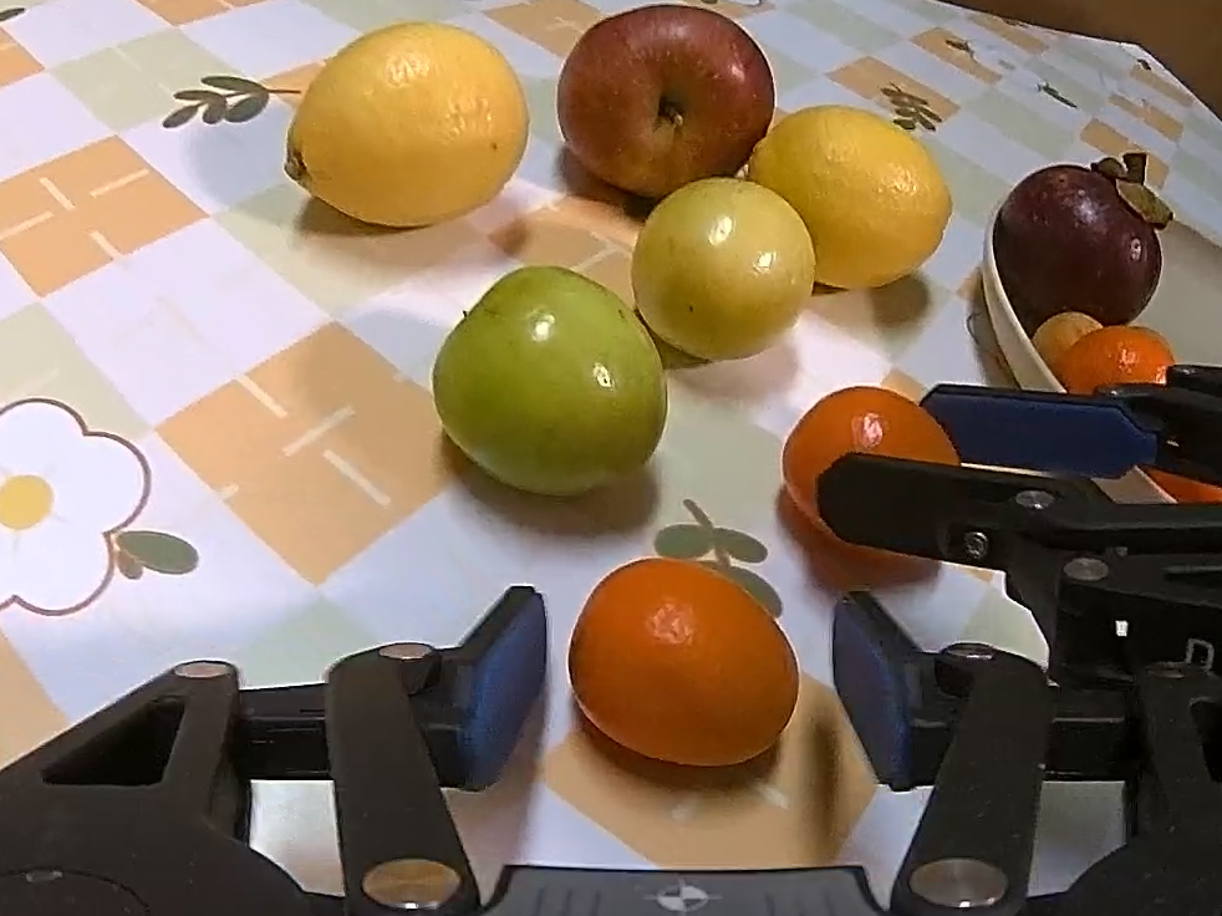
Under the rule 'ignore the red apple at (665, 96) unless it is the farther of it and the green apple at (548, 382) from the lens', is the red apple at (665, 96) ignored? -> No.
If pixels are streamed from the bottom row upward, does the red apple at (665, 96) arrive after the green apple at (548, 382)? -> Yes.
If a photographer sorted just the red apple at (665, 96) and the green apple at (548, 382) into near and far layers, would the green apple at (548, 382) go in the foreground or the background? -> The foreground.
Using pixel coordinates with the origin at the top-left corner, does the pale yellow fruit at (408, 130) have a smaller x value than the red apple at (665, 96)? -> Yes.
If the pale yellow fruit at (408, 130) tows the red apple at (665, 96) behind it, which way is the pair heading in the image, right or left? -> Left.
